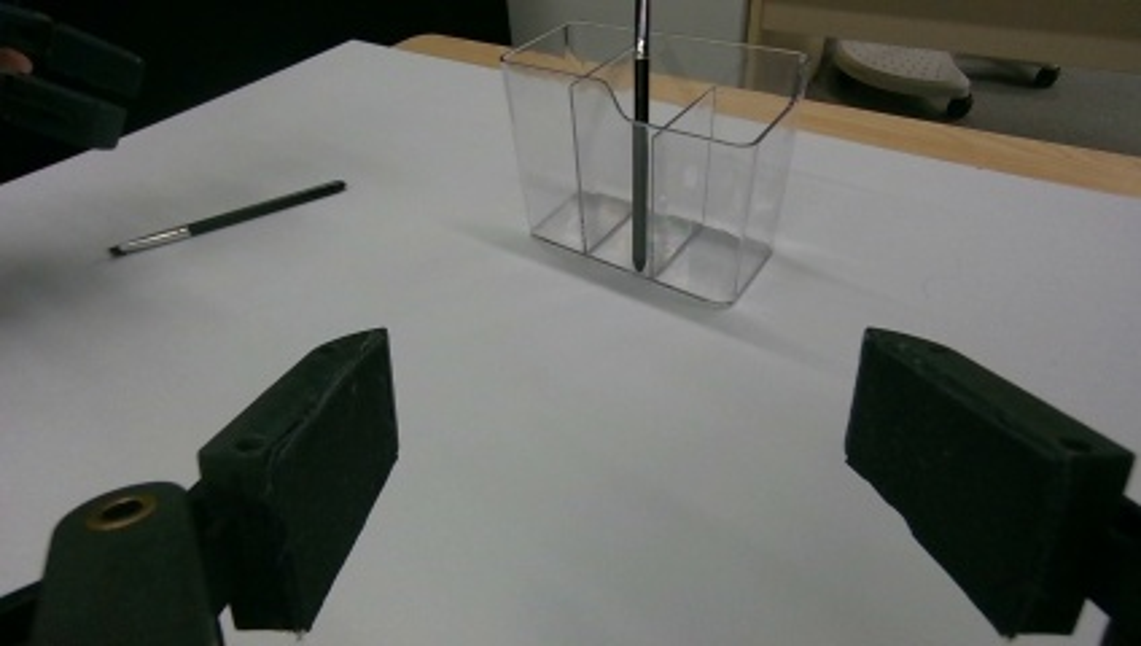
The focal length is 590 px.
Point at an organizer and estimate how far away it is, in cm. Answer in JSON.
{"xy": [727, 87], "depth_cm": 26.9}
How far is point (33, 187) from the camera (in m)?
0.438
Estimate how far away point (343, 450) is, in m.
0.079
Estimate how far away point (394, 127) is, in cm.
46.2
